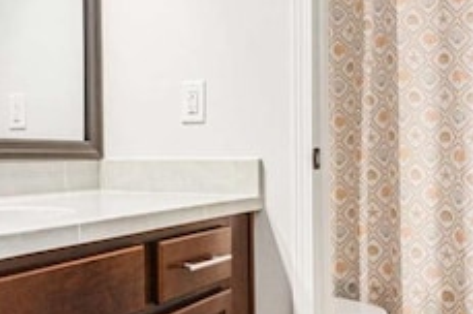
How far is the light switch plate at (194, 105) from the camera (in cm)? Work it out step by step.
Opposite edges: (193, 80), (193, 124)
True size ≈ 12.5 cm
Size in the image = 124 - 80 = 44 px
Focal length ≈ 650 px
Depth = focal length · true size / size in the image = 650 · 12.5 / 44 = 184.7 cm
